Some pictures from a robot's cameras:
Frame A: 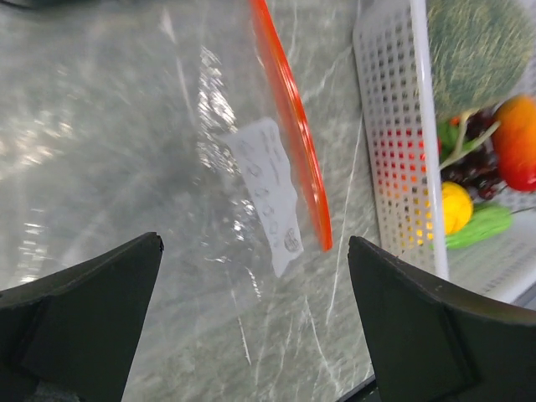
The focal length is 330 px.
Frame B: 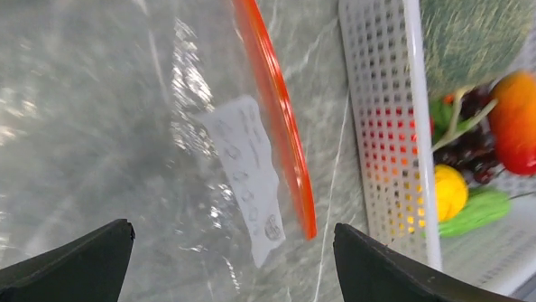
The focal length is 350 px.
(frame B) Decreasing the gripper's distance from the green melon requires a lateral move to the right.
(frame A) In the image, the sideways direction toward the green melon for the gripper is right.
